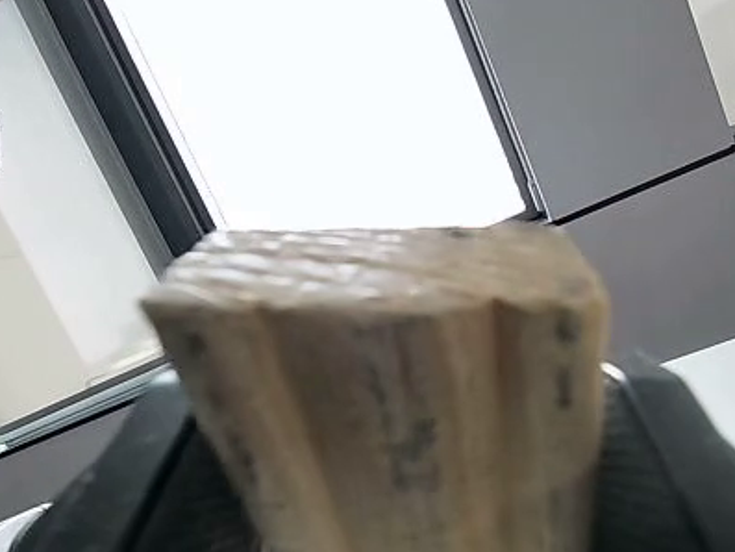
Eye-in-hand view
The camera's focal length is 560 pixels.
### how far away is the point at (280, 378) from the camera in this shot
6.4 centimetres

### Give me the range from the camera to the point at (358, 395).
6.2 centimetres

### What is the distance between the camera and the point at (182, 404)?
7.1 centimetres

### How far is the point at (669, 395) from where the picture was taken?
6.3 centimetres

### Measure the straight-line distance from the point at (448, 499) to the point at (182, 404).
3.4 centimetres

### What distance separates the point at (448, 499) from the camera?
6.6 centimetres

